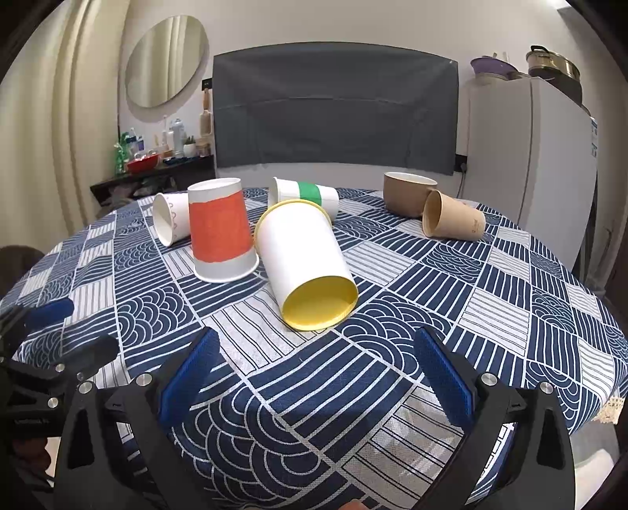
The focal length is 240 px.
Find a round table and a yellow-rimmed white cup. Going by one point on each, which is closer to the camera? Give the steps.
Round table: at (510, 314), depth ~ 17.3 cm
Yellow-rimmed white cup: at (306, 263), depth ~ 15.3 cm
Depths: 15.3 < 17.3
Answer: yellow-rimmed white cup
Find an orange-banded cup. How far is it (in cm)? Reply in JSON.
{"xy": [222, 235], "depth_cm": 20.9}
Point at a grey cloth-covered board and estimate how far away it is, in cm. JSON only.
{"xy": [334, 114], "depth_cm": 91.8}
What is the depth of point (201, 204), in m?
0.195
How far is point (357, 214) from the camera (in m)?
0.403
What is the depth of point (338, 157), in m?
1.007
